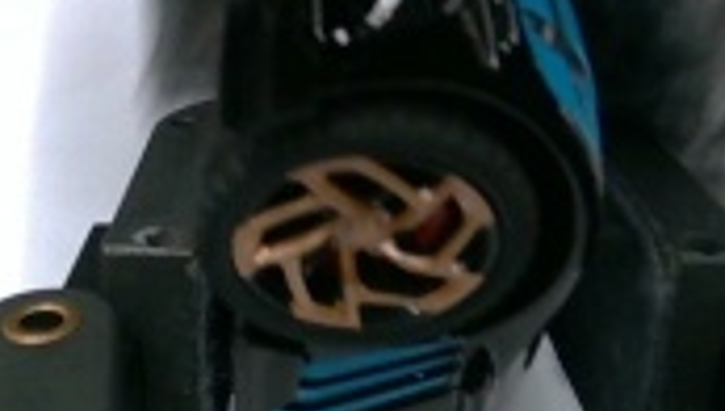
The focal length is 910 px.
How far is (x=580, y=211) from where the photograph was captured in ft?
0.24

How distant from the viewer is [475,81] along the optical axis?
6.8cm

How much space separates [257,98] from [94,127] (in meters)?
0.16

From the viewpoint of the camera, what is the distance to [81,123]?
216 millimetres

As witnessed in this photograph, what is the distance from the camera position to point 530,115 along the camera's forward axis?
6.9cm

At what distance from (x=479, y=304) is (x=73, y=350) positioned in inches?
1.26

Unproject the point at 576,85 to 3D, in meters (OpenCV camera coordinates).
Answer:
(0.016, -0.009, 0.072)

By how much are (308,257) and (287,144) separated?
0.40 inches

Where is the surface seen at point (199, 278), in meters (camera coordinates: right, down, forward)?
(-0.013, 0.006, 0.071)

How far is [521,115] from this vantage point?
69 mm

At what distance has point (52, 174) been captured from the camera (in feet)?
0.68

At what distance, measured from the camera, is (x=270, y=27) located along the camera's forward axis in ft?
0.22

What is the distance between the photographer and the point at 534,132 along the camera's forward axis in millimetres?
70

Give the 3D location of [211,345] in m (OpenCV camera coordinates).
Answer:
(-0.012, 0.011, 0.076)

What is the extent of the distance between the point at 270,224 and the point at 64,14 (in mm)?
186

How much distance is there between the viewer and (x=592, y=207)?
7.4 centimetres

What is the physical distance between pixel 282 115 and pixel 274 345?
2.0 cm
